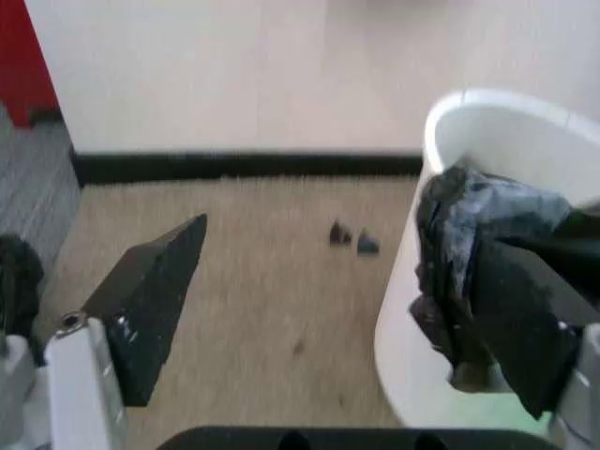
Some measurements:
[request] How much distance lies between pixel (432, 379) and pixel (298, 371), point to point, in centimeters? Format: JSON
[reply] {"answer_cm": 18.1}
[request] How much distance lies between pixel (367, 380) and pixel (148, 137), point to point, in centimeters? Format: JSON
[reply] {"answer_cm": 49.5}
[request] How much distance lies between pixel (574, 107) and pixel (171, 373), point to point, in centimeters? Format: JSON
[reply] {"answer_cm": 94.5}
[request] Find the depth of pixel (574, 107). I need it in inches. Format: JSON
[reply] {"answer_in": 28.0}
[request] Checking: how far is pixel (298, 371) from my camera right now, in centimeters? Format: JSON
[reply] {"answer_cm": 43.4}
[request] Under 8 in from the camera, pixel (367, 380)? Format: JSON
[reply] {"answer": false}
